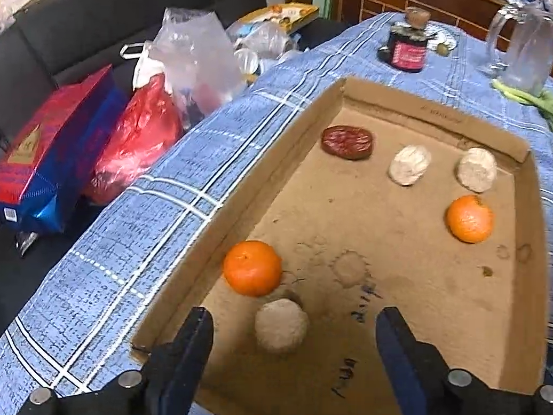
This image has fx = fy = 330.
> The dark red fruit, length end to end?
1.7 inches
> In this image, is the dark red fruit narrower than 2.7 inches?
yep
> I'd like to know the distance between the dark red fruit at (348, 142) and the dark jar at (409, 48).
9.0 inches
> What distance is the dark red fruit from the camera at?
10.1 inches
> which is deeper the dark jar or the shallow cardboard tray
the dark jar
